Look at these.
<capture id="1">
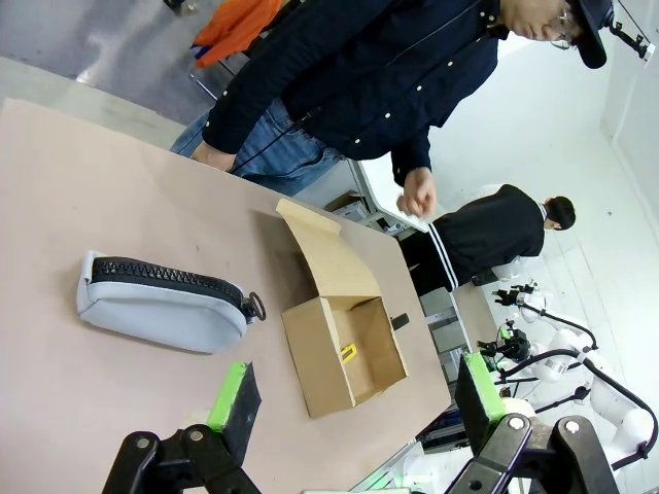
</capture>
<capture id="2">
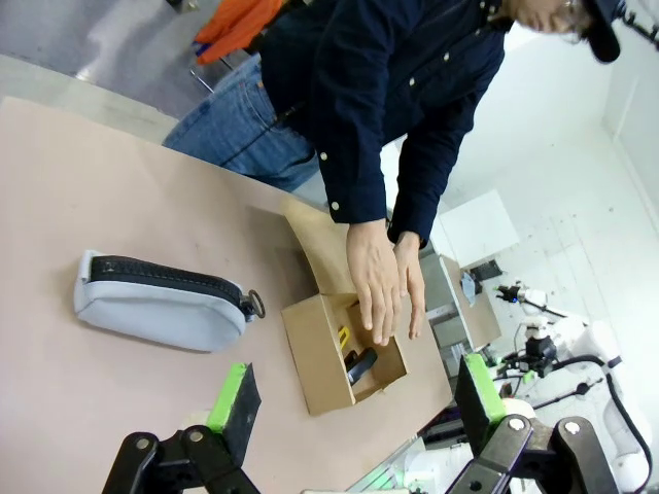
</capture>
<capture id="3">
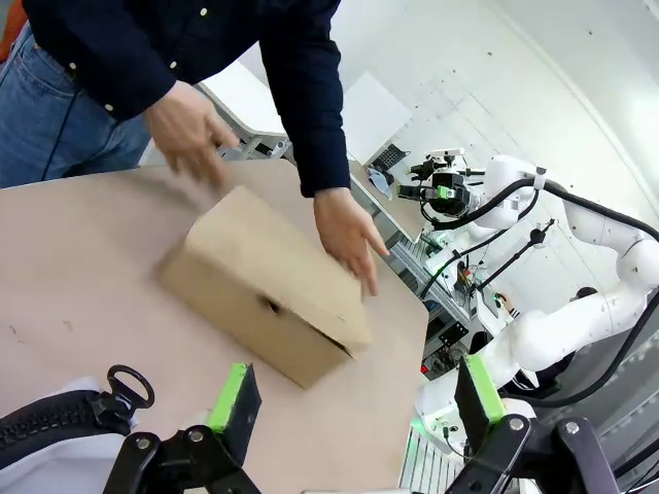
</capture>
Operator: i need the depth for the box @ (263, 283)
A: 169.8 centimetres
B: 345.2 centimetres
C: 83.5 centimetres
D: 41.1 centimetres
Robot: D
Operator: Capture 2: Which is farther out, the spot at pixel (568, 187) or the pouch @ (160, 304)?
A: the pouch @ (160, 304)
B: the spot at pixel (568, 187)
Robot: B
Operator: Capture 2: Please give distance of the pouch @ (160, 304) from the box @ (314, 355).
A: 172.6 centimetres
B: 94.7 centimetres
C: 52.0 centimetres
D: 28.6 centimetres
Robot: D
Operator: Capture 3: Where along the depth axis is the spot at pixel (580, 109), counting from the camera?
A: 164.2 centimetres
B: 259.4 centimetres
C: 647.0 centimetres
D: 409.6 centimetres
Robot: B
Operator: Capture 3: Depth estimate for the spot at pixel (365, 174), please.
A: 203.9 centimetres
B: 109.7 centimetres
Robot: A
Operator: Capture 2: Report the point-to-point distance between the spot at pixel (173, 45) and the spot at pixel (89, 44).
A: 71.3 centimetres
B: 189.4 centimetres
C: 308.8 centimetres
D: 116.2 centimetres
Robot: A
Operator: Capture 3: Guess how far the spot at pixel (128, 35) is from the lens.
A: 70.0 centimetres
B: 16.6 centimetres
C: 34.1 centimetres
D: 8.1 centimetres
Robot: C
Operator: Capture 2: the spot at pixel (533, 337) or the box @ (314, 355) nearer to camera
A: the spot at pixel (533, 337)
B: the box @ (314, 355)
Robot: B
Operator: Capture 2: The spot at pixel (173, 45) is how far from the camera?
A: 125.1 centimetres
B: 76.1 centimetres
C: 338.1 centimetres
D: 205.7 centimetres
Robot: D
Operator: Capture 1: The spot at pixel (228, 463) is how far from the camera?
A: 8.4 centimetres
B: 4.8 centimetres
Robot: A
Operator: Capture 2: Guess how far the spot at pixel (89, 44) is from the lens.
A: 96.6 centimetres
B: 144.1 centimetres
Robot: B
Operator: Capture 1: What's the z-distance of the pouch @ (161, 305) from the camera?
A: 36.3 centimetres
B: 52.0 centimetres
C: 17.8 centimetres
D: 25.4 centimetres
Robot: A
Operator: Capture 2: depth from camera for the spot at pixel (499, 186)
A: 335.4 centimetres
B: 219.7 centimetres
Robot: A
